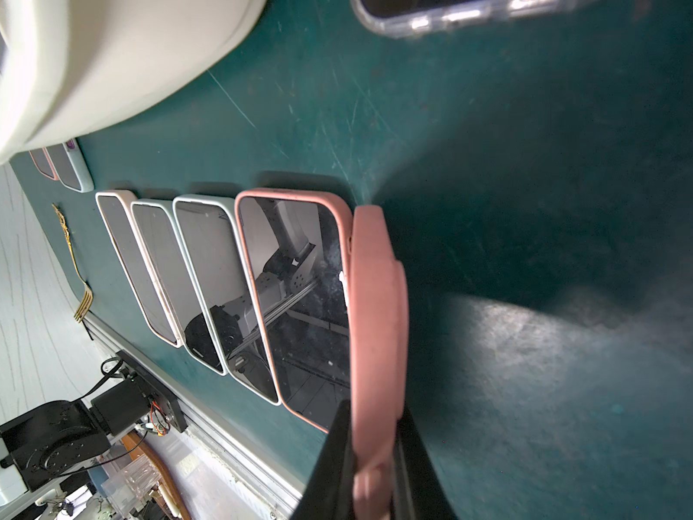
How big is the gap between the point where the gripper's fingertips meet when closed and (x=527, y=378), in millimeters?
65

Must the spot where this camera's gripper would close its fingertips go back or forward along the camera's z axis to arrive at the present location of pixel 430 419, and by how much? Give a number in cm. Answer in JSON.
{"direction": "forward", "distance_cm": 5.1}

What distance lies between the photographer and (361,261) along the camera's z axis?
0.248 feet

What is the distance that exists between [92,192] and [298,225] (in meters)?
0.31

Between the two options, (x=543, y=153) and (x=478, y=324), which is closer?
(x=543, y=153)

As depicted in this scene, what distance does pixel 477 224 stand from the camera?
0.329 feet

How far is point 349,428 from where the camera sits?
0.08 metres

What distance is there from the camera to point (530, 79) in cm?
7.7

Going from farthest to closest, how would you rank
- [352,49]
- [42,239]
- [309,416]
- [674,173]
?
[42,239] → [309,416] → [352,49] → [674,173]

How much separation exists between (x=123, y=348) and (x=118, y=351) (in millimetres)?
28

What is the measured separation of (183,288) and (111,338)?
1.290 ft

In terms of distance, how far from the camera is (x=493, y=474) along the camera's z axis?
13.6cm

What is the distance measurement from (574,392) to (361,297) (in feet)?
0.30

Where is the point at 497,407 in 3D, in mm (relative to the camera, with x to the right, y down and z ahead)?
(65, 58, 122)

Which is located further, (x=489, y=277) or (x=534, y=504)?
(x=534, y=504)

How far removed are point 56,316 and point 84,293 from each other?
186 mm

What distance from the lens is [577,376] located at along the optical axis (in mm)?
98

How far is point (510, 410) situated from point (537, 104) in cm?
10.8

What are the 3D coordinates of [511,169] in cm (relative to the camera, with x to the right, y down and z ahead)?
(5.2, -2.6, 8.8)

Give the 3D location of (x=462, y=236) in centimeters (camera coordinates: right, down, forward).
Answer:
(4.3, -0.8, 10.5)

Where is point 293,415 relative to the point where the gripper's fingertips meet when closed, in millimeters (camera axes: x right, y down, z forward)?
(-47, 64, 136)

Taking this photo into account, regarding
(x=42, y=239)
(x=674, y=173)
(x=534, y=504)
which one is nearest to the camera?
(x=674, y=173)

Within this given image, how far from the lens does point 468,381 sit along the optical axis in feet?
0.41

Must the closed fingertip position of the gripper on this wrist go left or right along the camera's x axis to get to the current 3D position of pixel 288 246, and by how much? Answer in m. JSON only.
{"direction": "left", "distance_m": 0.036}

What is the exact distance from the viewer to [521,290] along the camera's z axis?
0.326 ft

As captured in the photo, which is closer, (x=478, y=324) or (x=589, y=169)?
(x=589, y=169)

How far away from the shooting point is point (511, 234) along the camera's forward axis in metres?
0.10
